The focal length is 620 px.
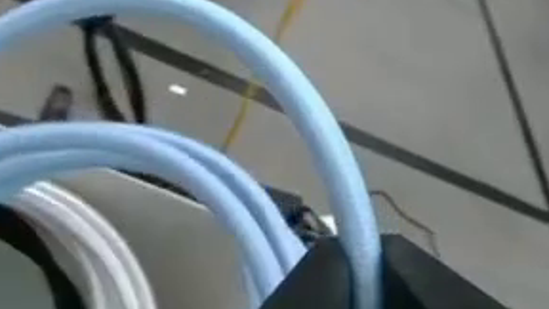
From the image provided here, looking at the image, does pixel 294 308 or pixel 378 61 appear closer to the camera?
pixel 294 308

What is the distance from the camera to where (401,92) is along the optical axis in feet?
7.123

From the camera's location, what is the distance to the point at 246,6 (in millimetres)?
1988

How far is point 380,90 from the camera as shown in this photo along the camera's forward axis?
210.8 cm

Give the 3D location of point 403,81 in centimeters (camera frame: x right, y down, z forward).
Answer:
(47.2, -26.7, 222.2)

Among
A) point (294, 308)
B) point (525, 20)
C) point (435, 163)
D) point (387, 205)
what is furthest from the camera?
point (525, 20)

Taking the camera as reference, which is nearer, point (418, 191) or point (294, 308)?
point (294, 308)

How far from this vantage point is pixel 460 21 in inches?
109.33

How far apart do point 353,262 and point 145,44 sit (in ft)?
5.331

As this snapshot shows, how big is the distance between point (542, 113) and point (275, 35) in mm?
1371

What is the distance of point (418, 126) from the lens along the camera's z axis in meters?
2.099

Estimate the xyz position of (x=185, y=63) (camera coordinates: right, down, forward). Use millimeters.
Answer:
(-238, -246, 1681)

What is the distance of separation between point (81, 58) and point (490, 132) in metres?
1.543

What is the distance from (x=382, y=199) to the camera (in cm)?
179.2

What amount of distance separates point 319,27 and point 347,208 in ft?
6.894

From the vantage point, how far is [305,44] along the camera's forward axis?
80.38 inches

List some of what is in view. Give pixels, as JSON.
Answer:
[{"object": "light blue cable", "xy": [96, 138]}]

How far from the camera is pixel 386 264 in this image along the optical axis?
9.2 cm
